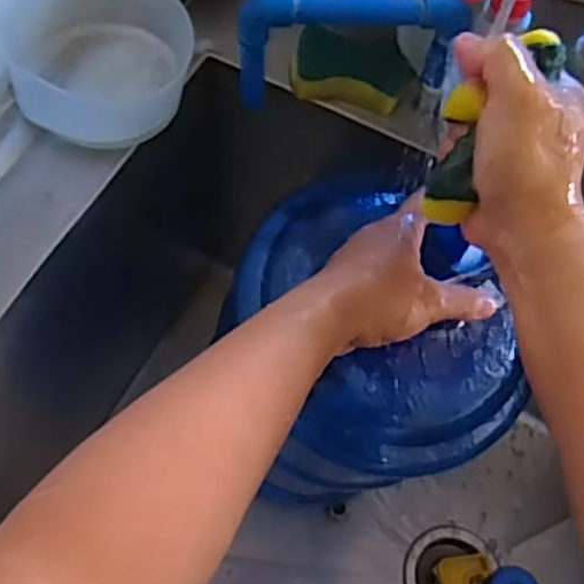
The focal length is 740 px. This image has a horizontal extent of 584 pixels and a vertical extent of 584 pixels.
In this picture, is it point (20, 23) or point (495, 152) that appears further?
point (20, 23)

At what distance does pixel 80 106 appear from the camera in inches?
24.54

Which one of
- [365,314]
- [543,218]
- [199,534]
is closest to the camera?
[199,534]

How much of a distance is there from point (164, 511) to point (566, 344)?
0.190 metres

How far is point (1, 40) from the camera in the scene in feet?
1.914

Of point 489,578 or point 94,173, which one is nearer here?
point 94,173

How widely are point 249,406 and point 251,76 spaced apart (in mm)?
365

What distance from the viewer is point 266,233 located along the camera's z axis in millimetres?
582

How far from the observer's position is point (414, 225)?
0.450 m

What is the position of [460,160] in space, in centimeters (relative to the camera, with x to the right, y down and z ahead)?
(8.6, -6.7, 37.9)

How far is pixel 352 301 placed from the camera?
1.319ft

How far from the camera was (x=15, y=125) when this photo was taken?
0.614 m

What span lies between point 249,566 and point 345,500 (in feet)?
0.501

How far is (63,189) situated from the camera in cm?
59.5

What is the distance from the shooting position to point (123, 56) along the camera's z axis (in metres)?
0.642

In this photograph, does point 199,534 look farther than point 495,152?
No

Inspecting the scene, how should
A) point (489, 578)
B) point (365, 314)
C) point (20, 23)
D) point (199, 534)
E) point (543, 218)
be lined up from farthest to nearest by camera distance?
point (489, 578) → point (20, 23) → point (365, 314) → point (543, 218) → point (199, 534)

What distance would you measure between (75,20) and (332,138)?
32.1 centimetres

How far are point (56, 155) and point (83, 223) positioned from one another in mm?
73

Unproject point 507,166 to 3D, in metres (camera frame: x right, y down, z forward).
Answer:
(0.104, -0.060, 0.359)

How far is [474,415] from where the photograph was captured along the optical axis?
55.2 cm

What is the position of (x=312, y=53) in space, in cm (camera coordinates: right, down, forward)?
(1.9, -22.2, 68.6)

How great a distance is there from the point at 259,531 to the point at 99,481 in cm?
66.5
